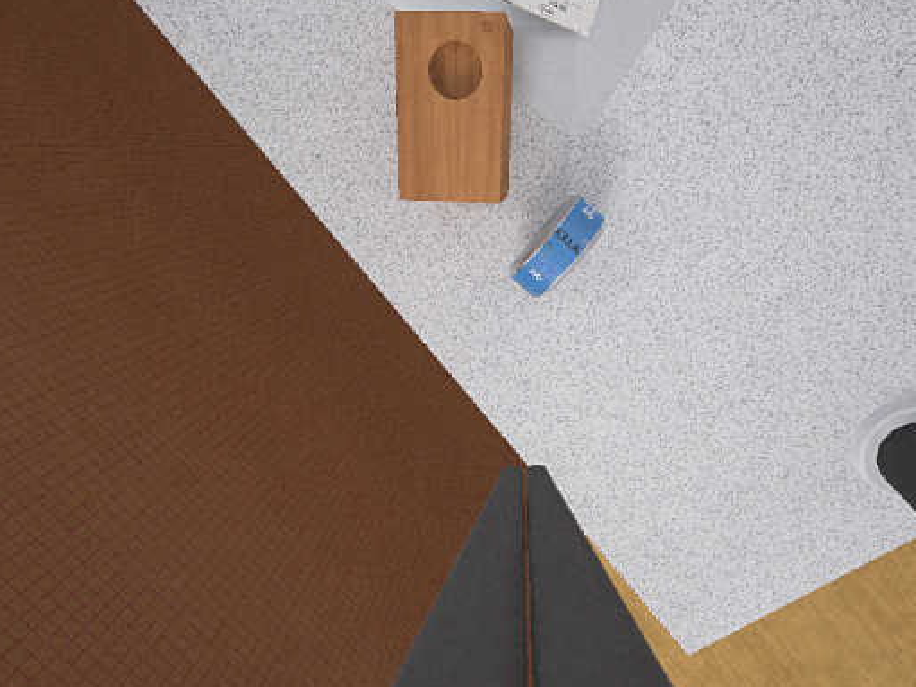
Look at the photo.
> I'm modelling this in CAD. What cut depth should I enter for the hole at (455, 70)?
1.6 centimetres
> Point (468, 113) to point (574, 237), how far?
11.6 centimetres
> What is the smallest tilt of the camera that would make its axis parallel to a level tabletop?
70°
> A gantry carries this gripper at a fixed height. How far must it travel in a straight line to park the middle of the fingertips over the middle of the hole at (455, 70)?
14.7 centimetres
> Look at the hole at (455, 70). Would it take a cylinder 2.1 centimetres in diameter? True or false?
true
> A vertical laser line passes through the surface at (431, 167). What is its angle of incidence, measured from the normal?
0°
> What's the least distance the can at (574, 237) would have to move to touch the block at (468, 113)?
3.9 centimetres
